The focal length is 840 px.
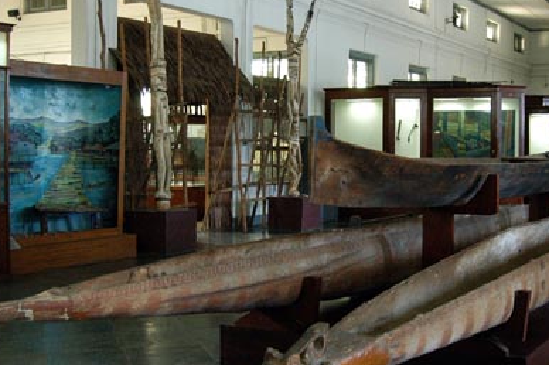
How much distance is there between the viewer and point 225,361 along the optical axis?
4998mm

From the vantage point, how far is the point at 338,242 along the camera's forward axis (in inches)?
203

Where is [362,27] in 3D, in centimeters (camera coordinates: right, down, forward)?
(181, -317, 1717)

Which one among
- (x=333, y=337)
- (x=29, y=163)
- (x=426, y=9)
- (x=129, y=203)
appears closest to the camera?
(x=333, y=337)

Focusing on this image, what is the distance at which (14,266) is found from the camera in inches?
330

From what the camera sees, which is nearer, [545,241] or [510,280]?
[510,280]

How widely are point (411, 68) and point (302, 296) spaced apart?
623 inches

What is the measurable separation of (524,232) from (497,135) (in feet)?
35.1

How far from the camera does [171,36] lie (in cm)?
1236

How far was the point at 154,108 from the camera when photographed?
10.0m

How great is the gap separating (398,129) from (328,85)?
157 centimetres

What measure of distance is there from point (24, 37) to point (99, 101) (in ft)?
23.1

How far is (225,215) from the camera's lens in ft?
42.7

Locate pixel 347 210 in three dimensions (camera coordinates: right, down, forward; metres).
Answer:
(1.34, 0.51, 15.44)

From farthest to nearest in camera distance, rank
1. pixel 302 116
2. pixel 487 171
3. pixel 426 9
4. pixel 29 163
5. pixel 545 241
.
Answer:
1. pixel 426 9
2. pixel 302 116
3. pixel 29 163
4. pixel 545 241
5. pixel 487 171

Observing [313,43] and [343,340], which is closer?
[343,340]

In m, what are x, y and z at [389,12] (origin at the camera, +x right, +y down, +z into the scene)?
(2.49, -3.68, 18.06)

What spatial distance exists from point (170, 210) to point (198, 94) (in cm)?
236

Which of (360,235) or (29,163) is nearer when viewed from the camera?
(360,235)

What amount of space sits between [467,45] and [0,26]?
16688 mm

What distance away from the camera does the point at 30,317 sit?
3.44 m

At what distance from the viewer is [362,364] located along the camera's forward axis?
3.21 m

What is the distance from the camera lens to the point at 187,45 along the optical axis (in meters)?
12.4
